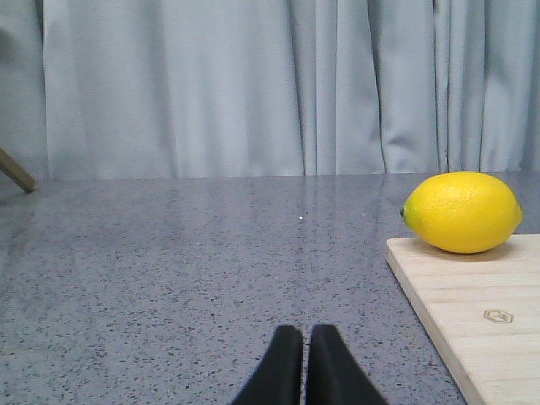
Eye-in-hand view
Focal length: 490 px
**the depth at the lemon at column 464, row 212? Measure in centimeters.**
36.4

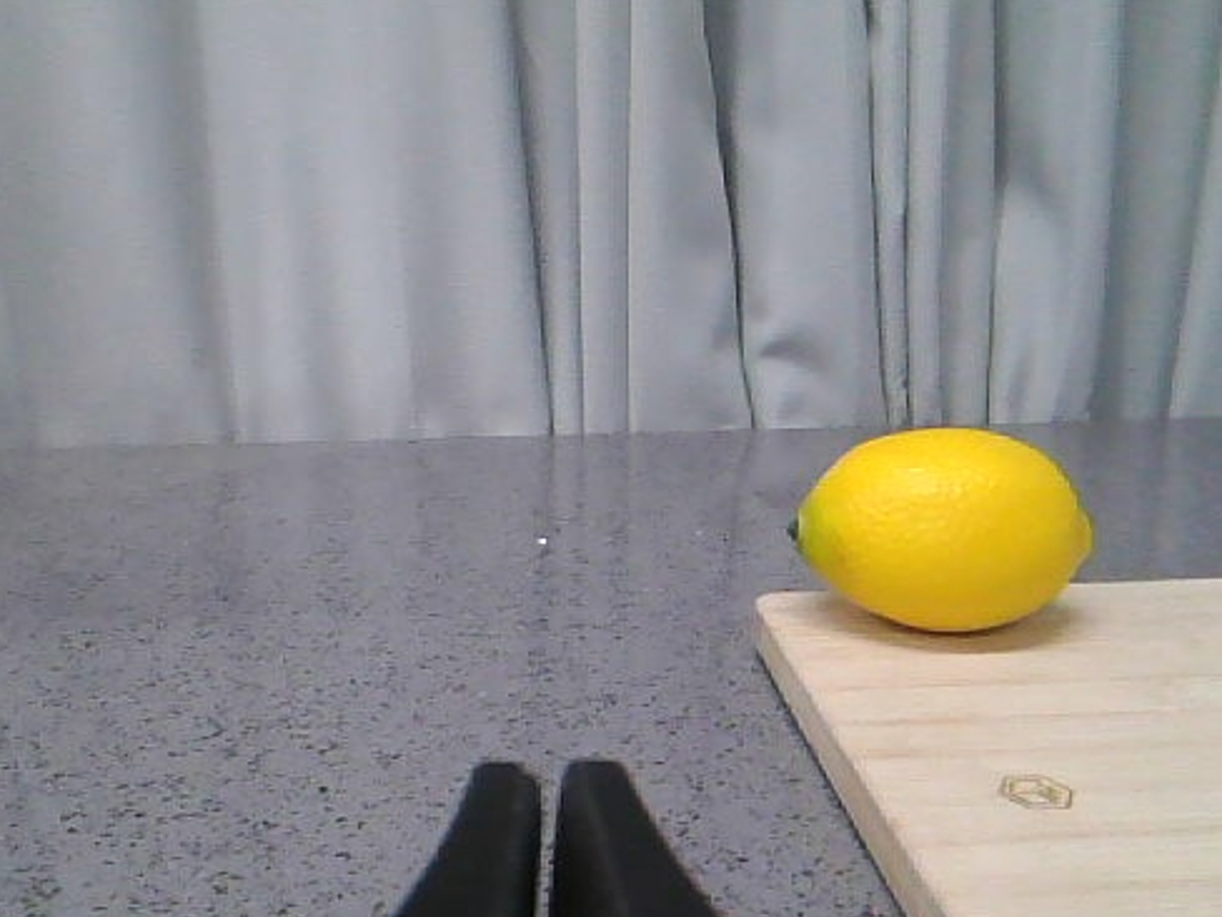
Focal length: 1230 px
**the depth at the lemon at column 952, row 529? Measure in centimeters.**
36.7

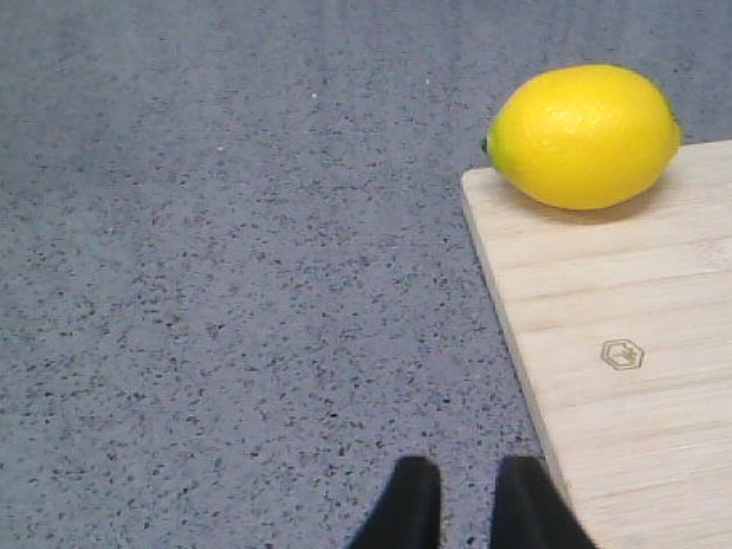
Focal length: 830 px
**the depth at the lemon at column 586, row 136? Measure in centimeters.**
35.7

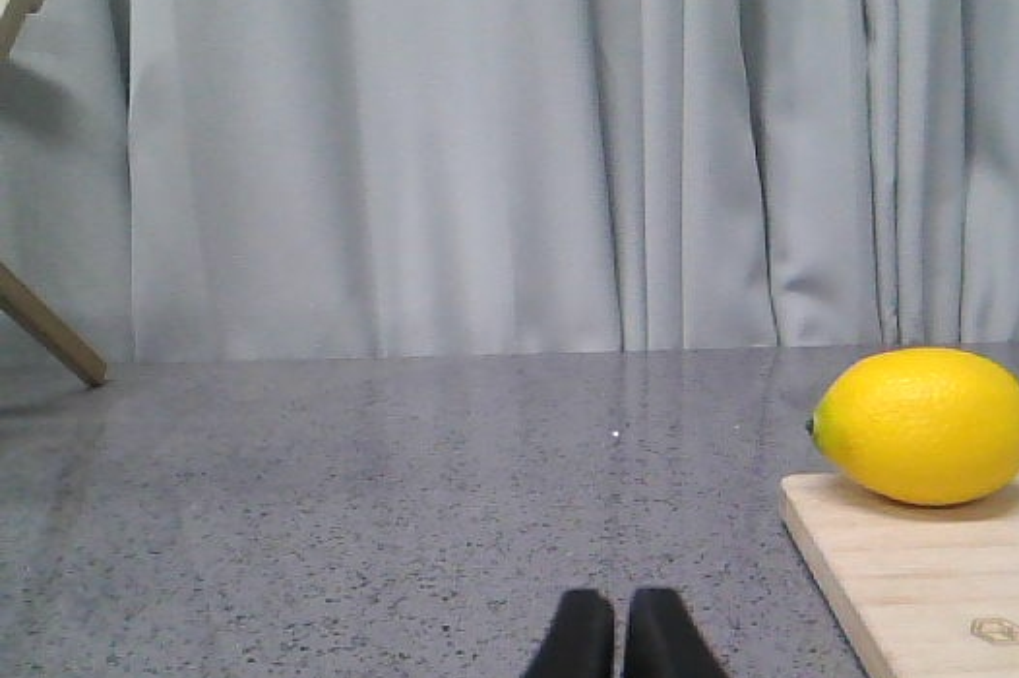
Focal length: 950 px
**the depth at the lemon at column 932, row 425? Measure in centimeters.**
36.7

